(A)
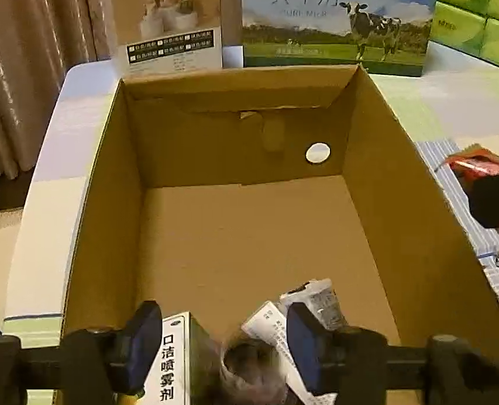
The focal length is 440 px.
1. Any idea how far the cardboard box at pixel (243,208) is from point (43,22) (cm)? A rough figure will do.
127
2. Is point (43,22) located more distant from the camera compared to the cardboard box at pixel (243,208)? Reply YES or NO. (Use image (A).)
YES
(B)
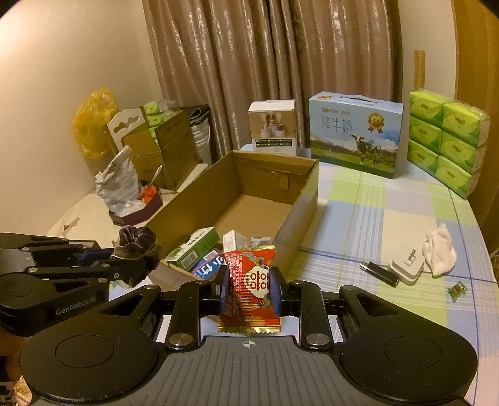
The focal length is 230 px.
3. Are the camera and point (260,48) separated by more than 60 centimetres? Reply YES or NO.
YES
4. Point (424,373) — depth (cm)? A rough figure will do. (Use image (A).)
9
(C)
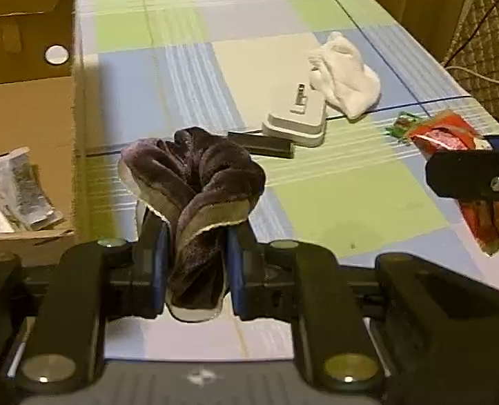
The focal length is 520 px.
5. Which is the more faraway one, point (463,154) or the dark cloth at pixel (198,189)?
point (463,154)
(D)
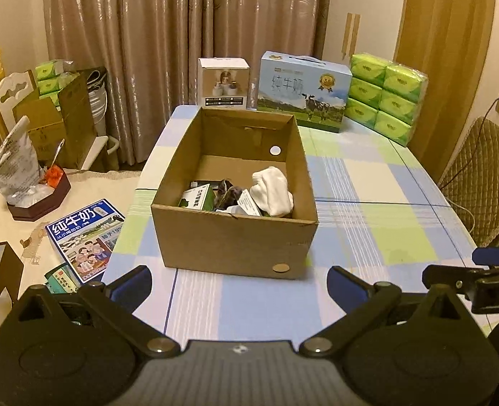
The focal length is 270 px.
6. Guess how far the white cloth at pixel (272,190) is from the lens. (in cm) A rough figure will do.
46
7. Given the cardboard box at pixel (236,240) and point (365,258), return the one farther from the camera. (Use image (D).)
point (365,258)
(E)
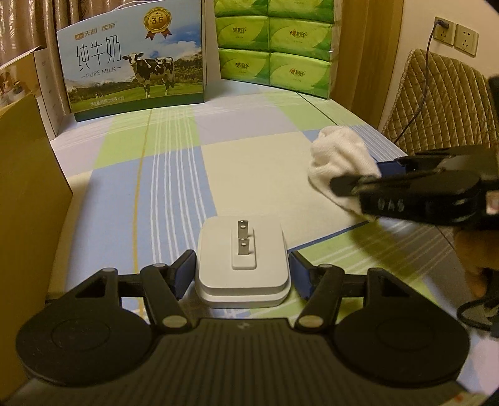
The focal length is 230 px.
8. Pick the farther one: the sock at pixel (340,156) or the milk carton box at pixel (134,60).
milk carton box
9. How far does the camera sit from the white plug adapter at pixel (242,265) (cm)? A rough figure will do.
13
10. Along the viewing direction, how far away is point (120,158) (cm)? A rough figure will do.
27
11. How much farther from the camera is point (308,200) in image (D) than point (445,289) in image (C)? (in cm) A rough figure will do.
29
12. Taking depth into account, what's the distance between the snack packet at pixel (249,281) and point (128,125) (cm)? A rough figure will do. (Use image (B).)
159
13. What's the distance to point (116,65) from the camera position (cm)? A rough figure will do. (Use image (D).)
136
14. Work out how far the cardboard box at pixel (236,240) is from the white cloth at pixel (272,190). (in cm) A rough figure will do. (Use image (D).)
14
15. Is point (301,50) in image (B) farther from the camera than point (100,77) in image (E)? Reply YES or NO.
YES
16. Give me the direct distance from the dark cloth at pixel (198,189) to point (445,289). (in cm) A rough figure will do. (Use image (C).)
8
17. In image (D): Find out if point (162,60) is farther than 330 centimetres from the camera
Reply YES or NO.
NO
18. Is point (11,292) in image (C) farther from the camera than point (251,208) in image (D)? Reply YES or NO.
NO
